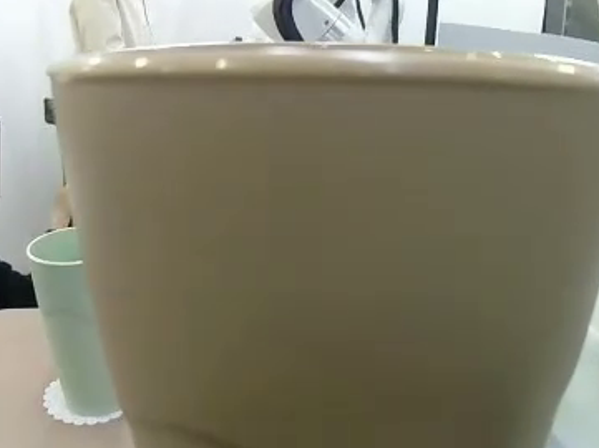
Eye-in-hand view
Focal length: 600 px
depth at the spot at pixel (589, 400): 62 cm.
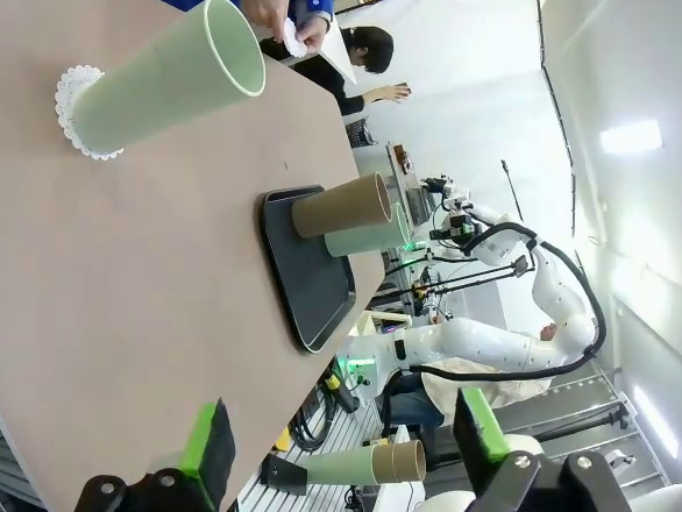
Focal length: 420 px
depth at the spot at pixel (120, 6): 37 cm.
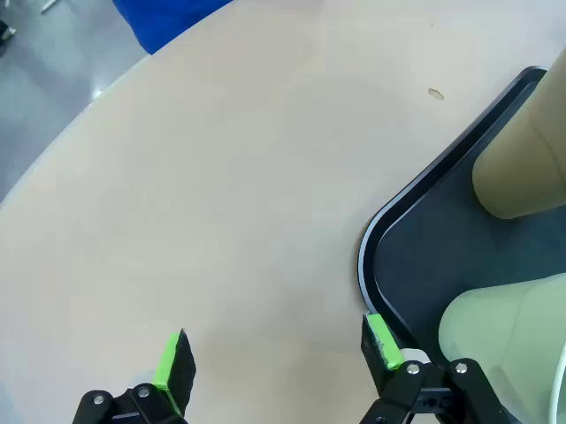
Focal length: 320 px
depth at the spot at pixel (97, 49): 141 cm.
